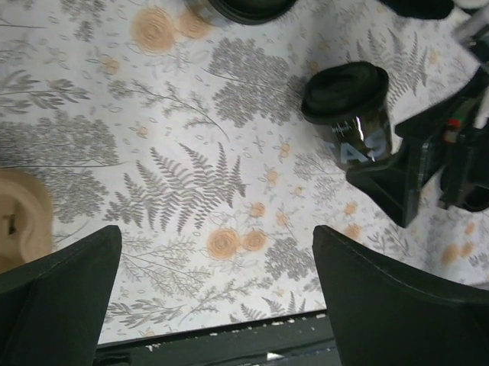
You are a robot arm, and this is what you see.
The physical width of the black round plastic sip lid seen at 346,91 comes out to 83 mm.
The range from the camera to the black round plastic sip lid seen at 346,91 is 319 mm.
